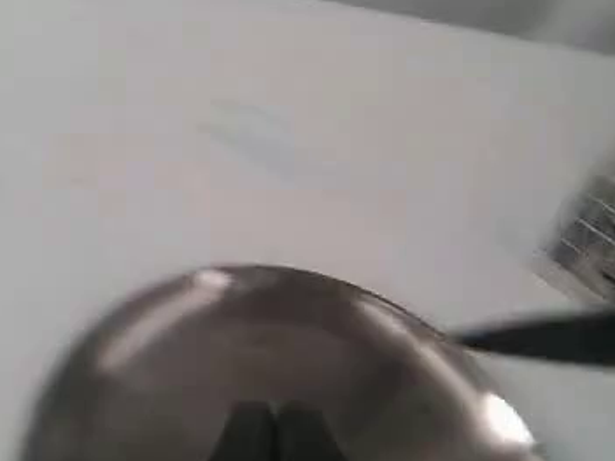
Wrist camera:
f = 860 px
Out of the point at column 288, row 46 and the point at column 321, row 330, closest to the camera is the point at column 321, row 330.
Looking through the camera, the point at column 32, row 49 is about 538 mm away.
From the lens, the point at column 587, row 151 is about 713 mm away.
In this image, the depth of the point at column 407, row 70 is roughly 697 mm.
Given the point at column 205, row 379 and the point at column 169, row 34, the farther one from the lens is the point at column 169, row 34.
